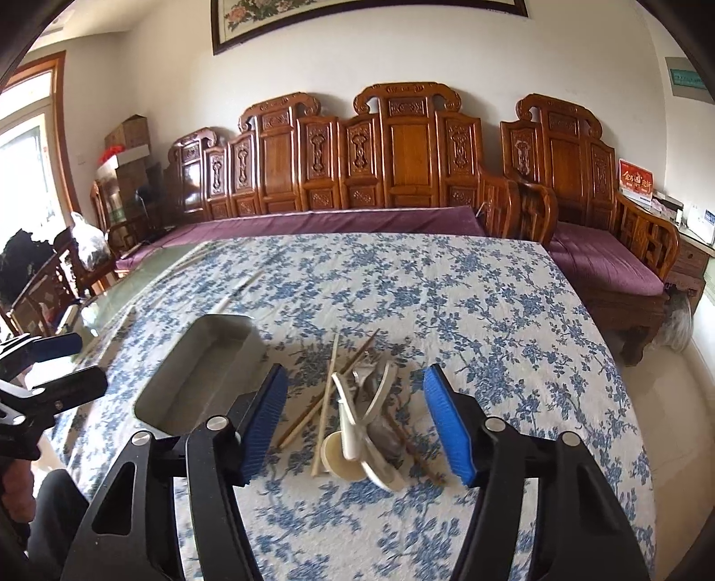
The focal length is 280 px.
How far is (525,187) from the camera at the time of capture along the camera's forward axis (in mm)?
733

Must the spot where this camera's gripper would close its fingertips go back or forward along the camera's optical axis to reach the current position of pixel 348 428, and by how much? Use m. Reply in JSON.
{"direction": "forward", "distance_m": 0.127}

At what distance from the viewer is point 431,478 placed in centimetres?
22.2

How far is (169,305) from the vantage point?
53.7 centimetres

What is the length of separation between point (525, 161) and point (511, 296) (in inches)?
40.03

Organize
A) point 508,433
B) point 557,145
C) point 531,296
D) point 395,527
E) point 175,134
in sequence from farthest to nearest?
point 175,134 → point 557,145 → point 531,296 → point 395,527 → point 508,433

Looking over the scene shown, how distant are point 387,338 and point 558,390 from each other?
25.6 centimetres

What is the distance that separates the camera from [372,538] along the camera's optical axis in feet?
0.58

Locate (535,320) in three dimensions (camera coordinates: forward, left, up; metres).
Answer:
(0.384, -0.296, -0.030)

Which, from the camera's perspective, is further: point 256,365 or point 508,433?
point 256,365

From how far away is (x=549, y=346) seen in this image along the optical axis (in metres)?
0.33

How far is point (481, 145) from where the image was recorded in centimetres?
104.4

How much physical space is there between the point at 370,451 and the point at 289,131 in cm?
150.4

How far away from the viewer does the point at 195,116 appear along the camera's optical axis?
51.37 inches

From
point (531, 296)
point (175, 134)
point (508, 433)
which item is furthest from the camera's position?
point (175, 134)

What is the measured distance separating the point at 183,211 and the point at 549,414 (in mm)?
2140

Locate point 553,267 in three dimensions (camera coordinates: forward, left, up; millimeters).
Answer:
(507, -448, 77)

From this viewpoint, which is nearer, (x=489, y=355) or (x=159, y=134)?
(x=489, y=355)

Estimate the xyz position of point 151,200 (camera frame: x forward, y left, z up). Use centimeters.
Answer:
(143.3, 142.7, 70.3)

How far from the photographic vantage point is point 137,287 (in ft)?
2.15

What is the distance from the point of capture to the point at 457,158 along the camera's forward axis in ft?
3.62

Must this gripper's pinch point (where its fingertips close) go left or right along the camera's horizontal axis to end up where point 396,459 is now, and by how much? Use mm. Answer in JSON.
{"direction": "right", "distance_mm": 40}

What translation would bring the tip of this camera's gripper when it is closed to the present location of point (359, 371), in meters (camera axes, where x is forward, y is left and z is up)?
(0.203, -0.004, -0.049)

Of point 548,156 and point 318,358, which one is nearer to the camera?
point 318,358

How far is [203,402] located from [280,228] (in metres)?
0.99

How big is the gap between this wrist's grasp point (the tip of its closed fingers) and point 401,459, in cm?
17.5

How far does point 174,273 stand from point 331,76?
1.22 m
